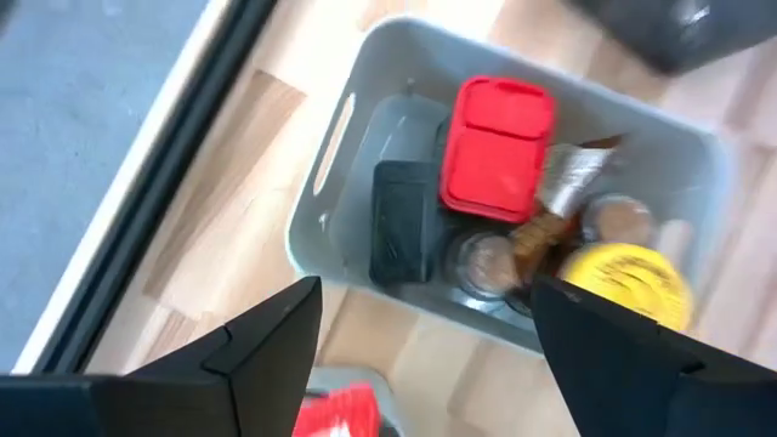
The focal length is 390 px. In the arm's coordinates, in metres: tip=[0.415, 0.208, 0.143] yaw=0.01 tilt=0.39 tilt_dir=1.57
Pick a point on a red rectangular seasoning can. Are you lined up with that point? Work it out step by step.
Red rectangular seasoning can: pixel (497, 148)
Where the gripper would land: (414, 271)
Error right in the image ~ 0.039 m
Error up in the image ~ 0.057 m
Image right, in the arm's axes = (cos(yaw), sin(yaw)) = (cos(0.01), sin(0.01)) = (1.000, 0.010)
Image up, in the arm's axes = (-sin(yaw), cos(yaw)) = (-0.010, 1.000)
Move = error right * image right + error up * image up = 0.039 * (1.000, 0.010) + 0.057 * (-0.010, 1.000) = (0.038, 0.057) m
Target = tip + move = (0.415, 0.208) + (0.038, 0.057) = (0.453, 0.265) m
Distance to move = sqrt(0.038**2 + 0.057**2) = 0.069 m
Lined up (within 0.02 m)? 0.069 >= 0.02, so no
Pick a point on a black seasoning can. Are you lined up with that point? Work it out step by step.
Black seasoning can: pixel (403, 225)
Where the gripper would land: (414, 271)
Error right in the image ~ -0.005 m
Error up in the image ~ 0.021 m
Image right, in the arm's axes = (cos(yaw), sin(yaw)) = (cos(0.01), sin(0.01)) = (1.000, 0.010)
Image up, in the arm's axes = (-sin(yaw), cos(yaw)) = (-0.010, 1.000)
Move = error right * image right + error up * image up = -0.005 * (1.000, 0.010) + 0.021 * (-0.010, 1.000) = (-0.005, 0.021) m
Target = tip + move = (0.415, 0.208) + (-0.005, 0.021) = (0.410, 0.229) m
Distance to move = sqrt((-0.005)**2 + 0.021**2) = 0.022 m
Lined up (within 0.02 m)? 0.022 >= 0.02, so no
